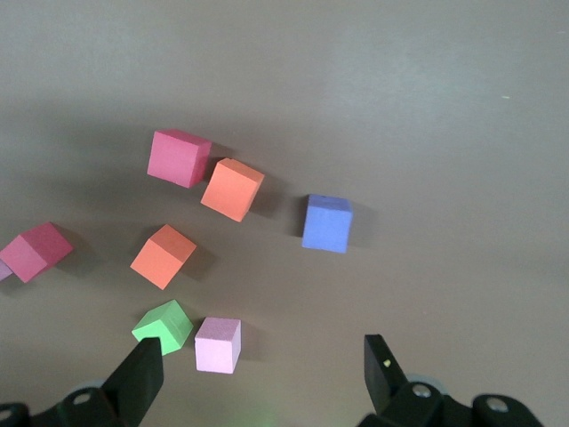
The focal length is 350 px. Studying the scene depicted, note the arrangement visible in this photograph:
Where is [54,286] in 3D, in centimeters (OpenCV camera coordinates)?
(-40.8, 12.7, 59.9)

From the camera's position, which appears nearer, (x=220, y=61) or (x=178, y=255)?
(x=220, y=61)

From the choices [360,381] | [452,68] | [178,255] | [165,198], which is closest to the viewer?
[452,68]

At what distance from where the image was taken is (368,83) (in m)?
0.45

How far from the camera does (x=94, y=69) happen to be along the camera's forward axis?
0.48 m

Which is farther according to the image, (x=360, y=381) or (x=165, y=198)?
(x=360, y=381)

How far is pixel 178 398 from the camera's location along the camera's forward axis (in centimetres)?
65.1

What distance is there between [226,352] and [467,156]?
0.45m

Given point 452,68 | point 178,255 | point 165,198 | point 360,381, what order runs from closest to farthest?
point 452,68, point 178,255, point 165,198, point 360,381

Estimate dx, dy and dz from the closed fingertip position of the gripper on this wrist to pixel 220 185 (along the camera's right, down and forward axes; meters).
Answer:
(-0.076, -0.098, 0.288)

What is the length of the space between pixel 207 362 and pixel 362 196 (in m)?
0.35

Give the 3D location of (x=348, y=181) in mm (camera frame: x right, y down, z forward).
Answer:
(89, -48, 491)

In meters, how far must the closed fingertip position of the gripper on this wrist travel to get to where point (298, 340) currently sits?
0.45

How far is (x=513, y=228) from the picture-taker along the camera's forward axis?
1.584 ft

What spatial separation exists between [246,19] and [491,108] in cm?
33.6

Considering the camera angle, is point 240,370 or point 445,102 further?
point 240,370

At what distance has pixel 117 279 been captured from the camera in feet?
1.91

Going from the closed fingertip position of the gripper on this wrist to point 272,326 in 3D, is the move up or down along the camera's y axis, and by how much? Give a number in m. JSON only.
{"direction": "down", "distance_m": 0.127}

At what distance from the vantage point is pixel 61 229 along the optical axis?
1.841ft

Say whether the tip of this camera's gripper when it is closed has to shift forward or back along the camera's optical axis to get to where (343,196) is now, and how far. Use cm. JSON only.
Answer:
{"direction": "forward", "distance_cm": 33.5}

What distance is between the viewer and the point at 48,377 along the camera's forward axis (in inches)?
26.42

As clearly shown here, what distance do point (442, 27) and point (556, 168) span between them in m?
0.24

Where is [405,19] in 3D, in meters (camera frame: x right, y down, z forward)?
(0.147, -0.241, 0.420)

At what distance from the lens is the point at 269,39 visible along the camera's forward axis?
446 mm

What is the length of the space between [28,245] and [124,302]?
173mm

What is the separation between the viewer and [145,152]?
511 mm

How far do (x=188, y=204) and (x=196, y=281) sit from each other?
0.13 meters
